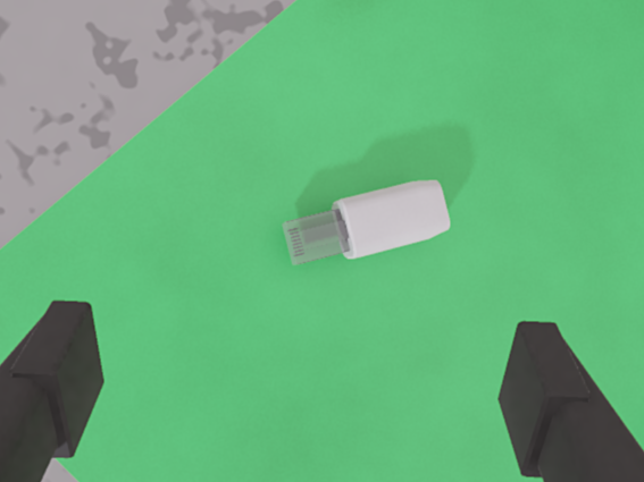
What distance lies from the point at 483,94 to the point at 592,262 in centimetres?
6.0

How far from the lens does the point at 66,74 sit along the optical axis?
17.2 cm

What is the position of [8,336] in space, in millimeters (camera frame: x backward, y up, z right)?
(-165, -24, -79)

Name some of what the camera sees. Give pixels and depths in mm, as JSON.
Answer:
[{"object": "plug", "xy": [369, 222], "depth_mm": 171}]

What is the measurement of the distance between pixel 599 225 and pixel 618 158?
0.86 inches

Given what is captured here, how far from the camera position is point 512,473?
0.626ft

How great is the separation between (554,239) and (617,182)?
1.09 inches

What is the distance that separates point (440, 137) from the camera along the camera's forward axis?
0.19m

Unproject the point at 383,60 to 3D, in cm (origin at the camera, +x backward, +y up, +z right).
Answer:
(-18.9, 5.2, 1.7)

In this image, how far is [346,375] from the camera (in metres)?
0.18

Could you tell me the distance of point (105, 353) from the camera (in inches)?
6.69

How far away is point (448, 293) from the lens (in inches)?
7.46

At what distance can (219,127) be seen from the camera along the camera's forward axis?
17.9 cm

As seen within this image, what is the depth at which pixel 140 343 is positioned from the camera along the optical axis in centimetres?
17.2
